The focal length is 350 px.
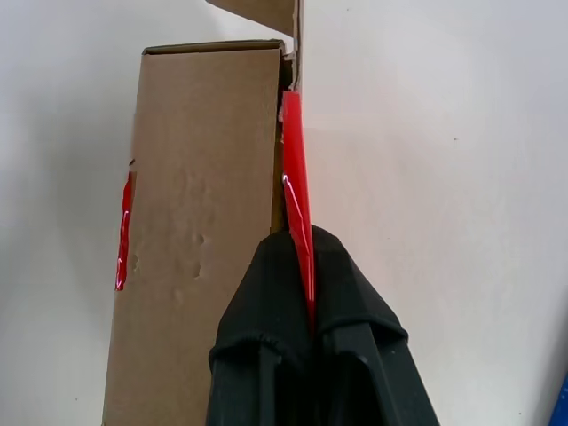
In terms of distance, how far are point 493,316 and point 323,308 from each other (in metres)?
0.178

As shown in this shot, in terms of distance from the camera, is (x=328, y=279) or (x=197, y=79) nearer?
(x=328, y=279)

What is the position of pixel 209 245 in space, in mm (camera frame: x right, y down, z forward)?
(-23, 12, 111)

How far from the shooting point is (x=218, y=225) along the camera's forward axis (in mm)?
111

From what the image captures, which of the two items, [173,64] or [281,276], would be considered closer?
[281,276]

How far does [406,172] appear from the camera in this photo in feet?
0.685

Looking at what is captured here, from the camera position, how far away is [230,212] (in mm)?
111

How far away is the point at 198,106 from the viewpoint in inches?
4.65

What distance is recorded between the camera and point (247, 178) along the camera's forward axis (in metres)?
0.111

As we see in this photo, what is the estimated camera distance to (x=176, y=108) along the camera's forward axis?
4.72 inches

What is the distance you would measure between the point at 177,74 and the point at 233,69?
2.1 cm

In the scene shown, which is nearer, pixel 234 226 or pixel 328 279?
pixel 328 279

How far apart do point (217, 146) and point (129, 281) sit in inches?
2.11

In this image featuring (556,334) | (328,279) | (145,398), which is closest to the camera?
(328,279)

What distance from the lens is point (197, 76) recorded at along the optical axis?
12.0 cm

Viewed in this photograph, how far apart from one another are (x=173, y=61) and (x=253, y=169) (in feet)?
0.167

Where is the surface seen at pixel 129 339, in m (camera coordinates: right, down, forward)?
(-0.049, 0.043, 0.112)

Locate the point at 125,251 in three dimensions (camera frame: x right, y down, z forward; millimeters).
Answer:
(-52, 15, 117)

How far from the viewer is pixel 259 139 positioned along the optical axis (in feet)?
0.365

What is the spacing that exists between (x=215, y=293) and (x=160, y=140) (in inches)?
2.17

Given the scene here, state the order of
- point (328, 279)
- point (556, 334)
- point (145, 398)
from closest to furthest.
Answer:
1. point (328, 279)
2. point (145, 398)
3. point (556, 334)

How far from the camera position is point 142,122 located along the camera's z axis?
12.3cm
